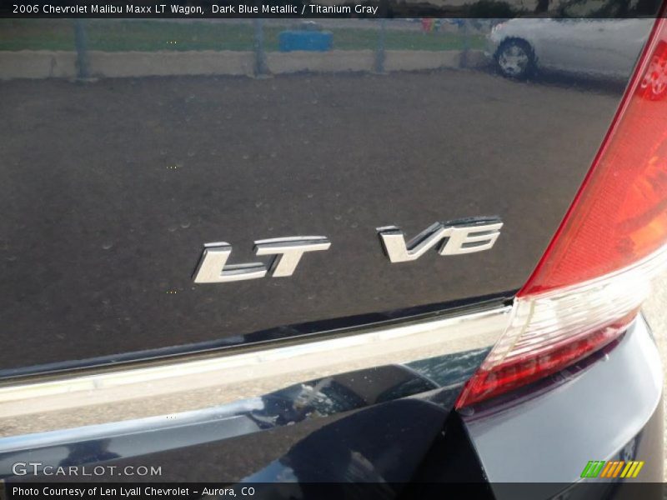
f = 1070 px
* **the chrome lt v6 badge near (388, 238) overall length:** 19.5 centimetres
